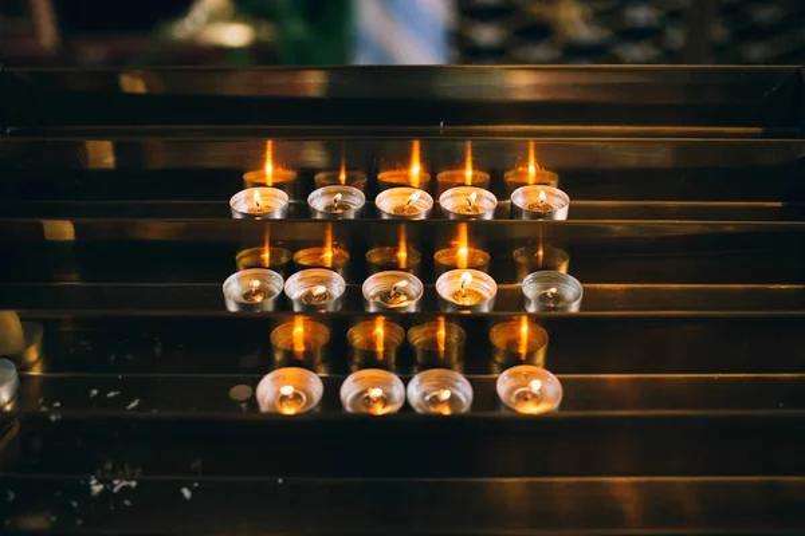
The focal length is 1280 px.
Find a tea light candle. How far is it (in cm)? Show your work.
Location: (529, 390)
Endpoints: (497, 383), (561, 395)
Size in pixels = sqrt((561 - 497)^2 + (395 - 383)^2) = 65 px
Actual size: about 3.9 cm
Distance = focal length * actual size / size in pixels = 1280 * 3.9 / 65 = 76.8 cm
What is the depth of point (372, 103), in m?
0.889
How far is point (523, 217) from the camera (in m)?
0.831
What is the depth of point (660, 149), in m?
0.850
